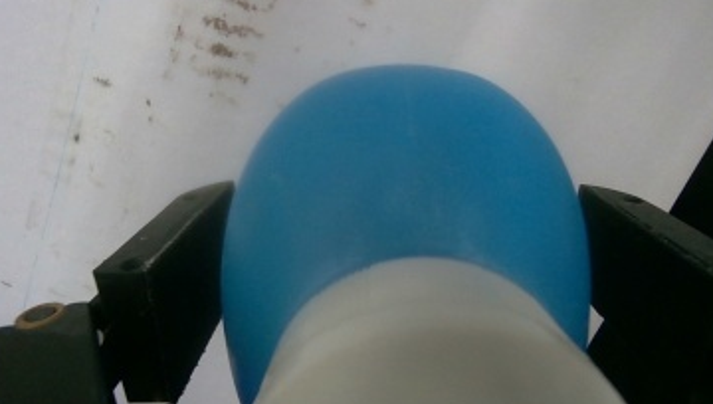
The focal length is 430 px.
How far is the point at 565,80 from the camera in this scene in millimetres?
204

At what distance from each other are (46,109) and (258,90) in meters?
0.106

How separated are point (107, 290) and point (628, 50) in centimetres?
23.0

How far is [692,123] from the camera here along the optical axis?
0.207 m

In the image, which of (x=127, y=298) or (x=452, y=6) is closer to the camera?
(x=127, y=298)

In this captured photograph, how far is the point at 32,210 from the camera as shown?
225 mm

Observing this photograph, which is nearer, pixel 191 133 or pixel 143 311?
pixel 143 311

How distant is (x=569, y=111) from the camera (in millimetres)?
207

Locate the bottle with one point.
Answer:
[408, 173]

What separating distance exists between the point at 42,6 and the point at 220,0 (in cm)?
8.4

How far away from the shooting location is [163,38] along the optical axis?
0.203 meters

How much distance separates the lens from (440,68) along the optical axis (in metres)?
0.198

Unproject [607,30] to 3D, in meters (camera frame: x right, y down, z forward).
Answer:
(0.118, -0.081, 0.197)

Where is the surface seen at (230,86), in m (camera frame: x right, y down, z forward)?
(-0.061, -0.056, 0.208)

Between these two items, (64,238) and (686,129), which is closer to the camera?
(686,129)

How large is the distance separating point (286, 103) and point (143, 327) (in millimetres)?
152

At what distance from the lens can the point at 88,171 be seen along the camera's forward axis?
21.9 cm

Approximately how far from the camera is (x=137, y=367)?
0.076 metres
